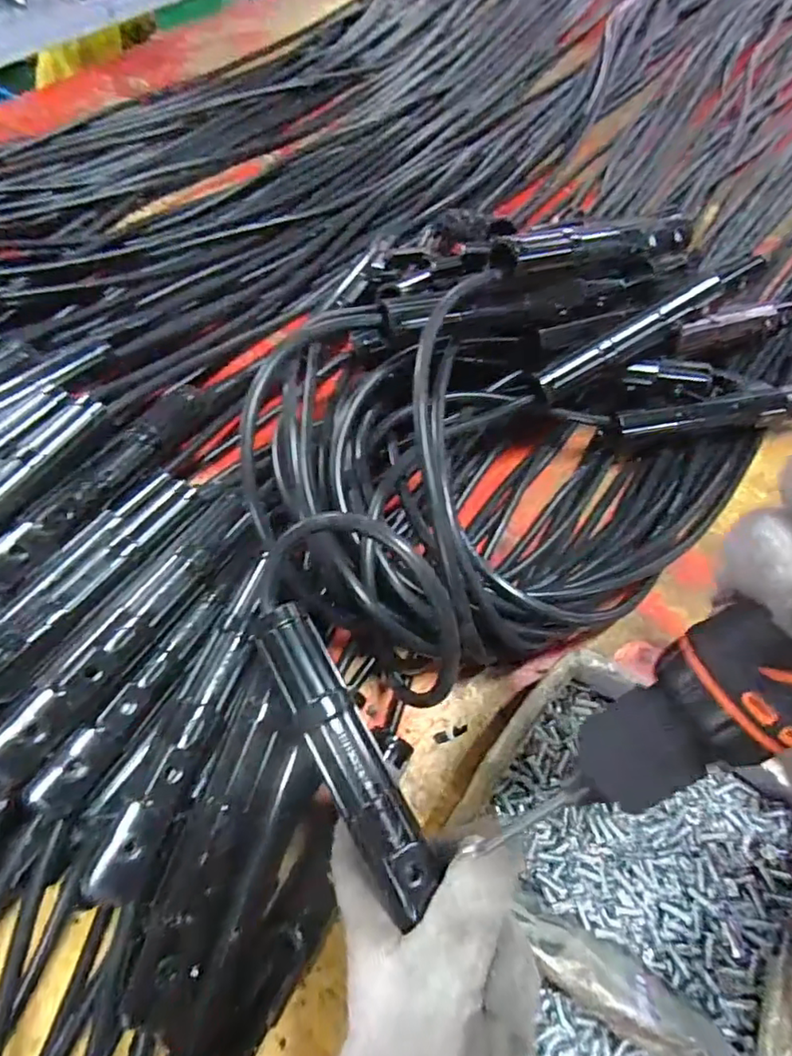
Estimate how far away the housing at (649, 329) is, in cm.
43.5
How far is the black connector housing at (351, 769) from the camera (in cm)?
28.0
